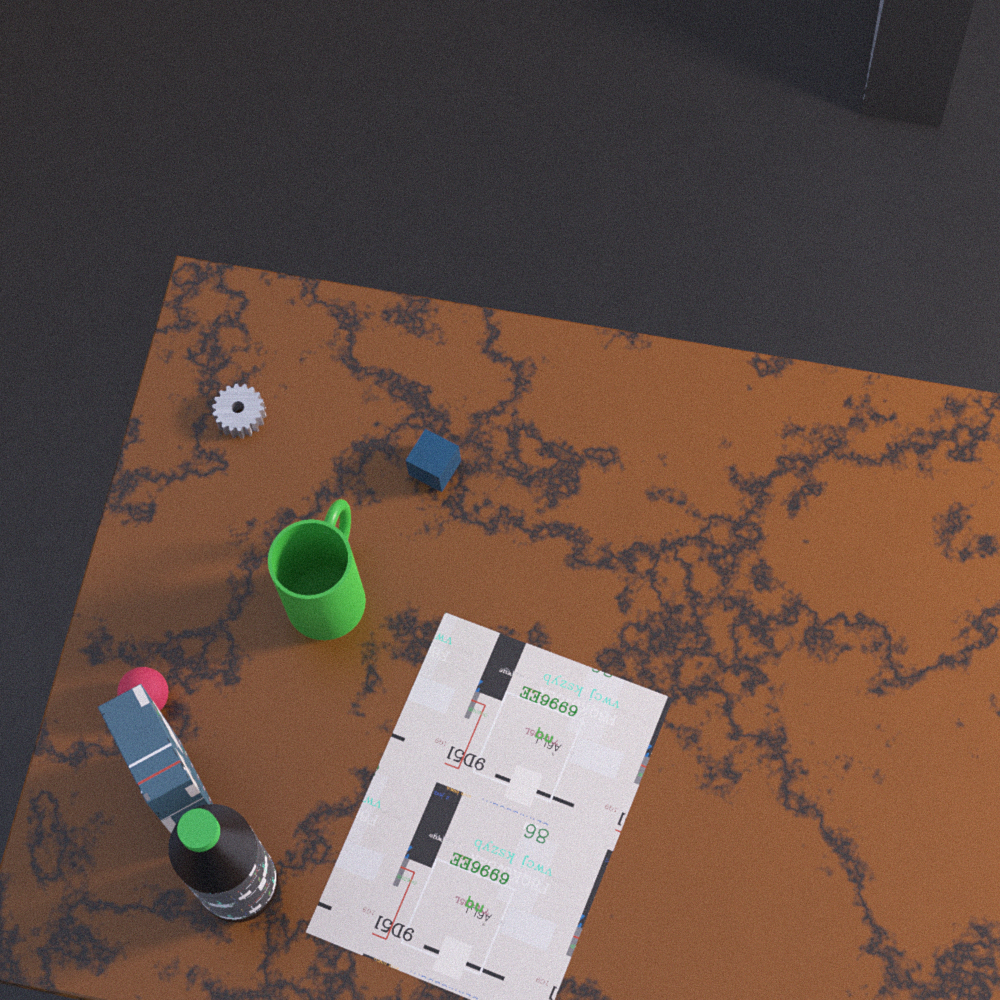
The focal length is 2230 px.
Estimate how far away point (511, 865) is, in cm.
184.5
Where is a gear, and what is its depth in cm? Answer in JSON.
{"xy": [241, 419], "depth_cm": 198.3}
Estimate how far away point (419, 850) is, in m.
1.85
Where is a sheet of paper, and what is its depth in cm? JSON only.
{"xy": [491, 816], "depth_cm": 186.1}
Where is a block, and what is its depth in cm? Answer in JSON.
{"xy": [433, 460], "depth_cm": 194.3}
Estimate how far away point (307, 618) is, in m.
1.87
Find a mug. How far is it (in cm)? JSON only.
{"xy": [315, 571], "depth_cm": 194.2}
